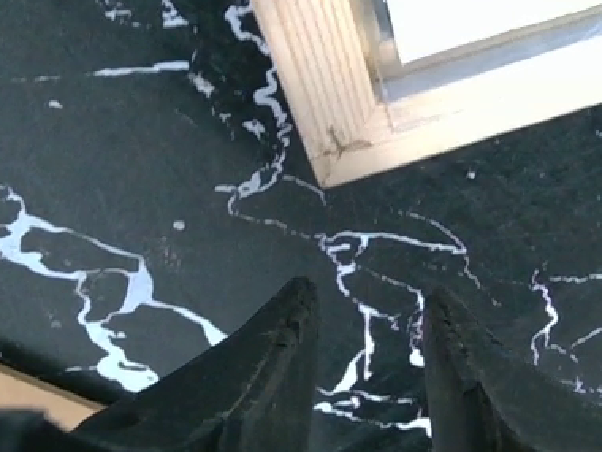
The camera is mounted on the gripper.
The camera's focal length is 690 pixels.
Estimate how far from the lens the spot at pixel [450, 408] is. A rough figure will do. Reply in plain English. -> 9 centimetres or so.
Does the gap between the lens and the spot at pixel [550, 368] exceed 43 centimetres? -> Nope
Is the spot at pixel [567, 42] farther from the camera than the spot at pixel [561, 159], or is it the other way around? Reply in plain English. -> The spot at pixel [561, 159], it's more distant.
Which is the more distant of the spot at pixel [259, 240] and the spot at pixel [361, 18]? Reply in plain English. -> Farther: the spot at pixel [259, 240]
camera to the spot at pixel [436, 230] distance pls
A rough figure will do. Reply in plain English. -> The spot at pixel [436, 230] sits about 17 centimetres away.
